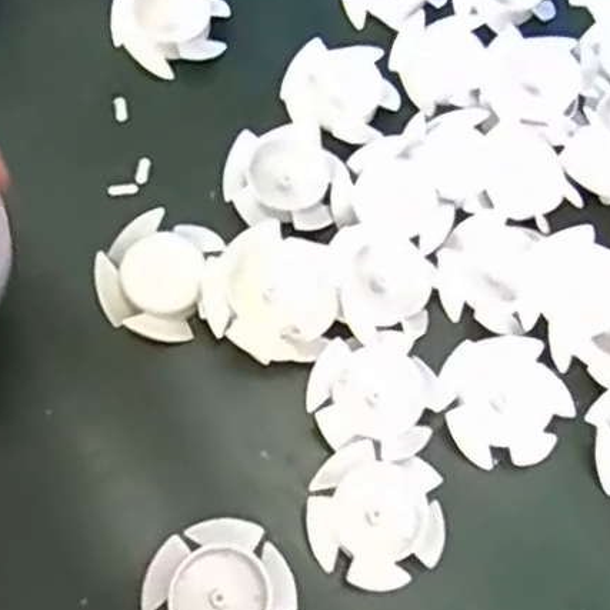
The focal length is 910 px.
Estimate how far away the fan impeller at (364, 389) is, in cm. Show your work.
Opposite edges: (305, 396), (438, 396)
Real size: about 4.2 cm
Size in pixels = 438 - 305 = 133 px
Distance = focal length * real size / size in pixels = 910 * 4.2 / 133 = 28.7 cm
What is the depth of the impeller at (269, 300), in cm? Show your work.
Opposite edges: (269, 219), (269, 365)
Real size: about 4.6 cm
Size in pixels = 365 - 219 = 146 px
Distance = focal length * real size / size in pixels = 910 * 4.6 / 146 = 28.7 cm
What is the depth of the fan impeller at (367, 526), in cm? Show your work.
Opposite edges: (370, 440), (370, 592)
Real size: about 4.6 cm
Size in pixels = 592 - 440 = 152 px
Distance = focal length * real size / size in pixels = 910 * 4.6 / 152 = 27.5 cm
